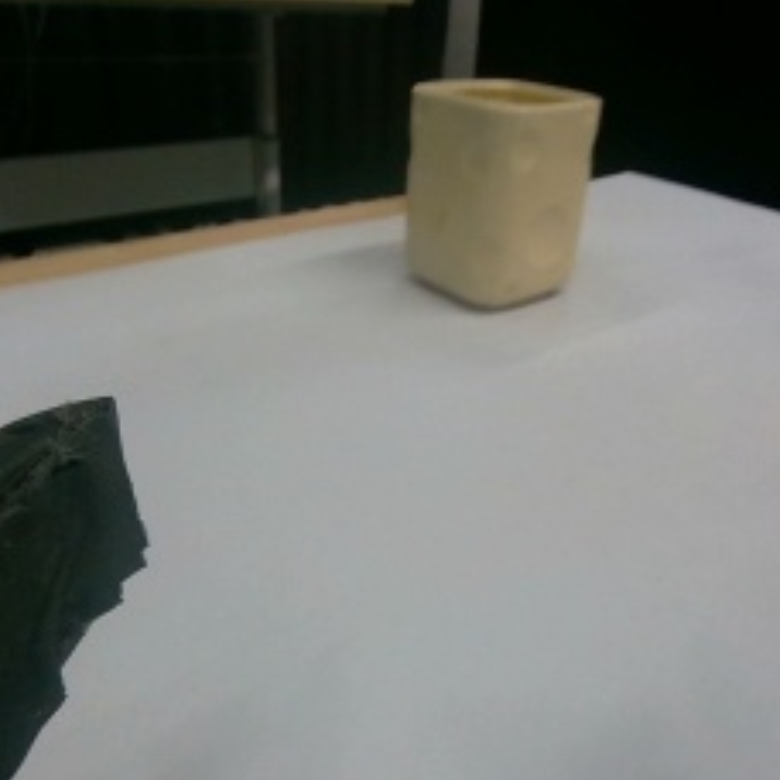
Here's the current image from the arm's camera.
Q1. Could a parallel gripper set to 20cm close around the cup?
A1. yes

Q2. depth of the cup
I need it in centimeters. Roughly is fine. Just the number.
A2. 36

